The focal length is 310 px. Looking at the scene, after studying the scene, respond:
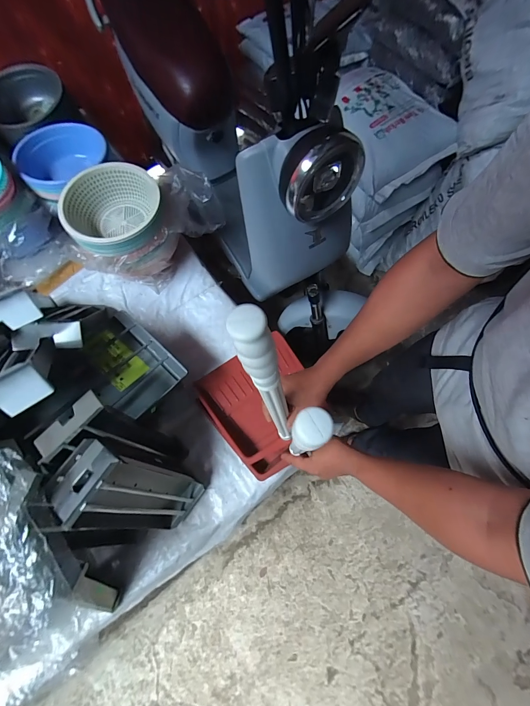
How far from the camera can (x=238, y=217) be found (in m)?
1.053

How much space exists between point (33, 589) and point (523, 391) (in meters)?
0.646

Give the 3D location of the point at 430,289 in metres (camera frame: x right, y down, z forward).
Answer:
(0.199, -0.078, 0.358)

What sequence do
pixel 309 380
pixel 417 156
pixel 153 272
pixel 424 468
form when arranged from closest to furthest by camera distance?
pixel 424 468
pixel 309 380
pixel 153 272
pixel 417 156

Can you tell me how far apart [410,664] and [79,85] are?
220.3cm

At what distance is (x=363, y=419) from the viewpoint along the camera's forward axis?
1.162 metres

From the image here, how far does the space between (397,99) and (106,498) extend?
1.377 metres

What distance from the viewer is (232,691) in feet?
3.049

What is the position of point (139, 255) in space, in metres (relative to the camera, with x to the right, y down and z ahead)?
(-0.316, -0.252, 0.790)

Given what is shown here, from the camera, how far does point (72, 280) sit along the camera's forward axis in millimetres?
923

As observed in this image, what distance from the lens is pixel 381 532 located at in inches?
40.92

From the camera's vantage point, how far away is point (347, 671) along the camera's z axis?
3.035 ft

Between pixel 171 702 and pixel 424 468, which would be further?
pixel 171 702

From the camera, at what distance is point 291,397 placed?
19.17 inches

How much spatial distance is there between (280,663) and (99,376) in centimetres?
101.1

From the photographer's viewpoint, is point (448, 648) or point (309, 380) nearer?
point (309, 380)

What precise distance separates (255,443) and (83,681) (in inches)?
37.80

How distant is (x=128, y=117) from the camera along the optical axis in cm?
128.0

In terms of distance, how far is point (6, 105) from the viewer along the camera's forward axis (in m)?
0.937

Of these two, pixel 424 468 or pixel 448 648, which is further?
pixel 448 648

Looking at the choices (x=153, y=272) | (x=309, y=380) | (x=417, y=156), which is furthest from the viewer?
(x=417, y=156)

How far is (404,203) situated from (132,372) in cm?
106.0

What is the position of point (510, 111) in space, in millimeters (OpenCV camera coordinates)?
(637, -629, 759)
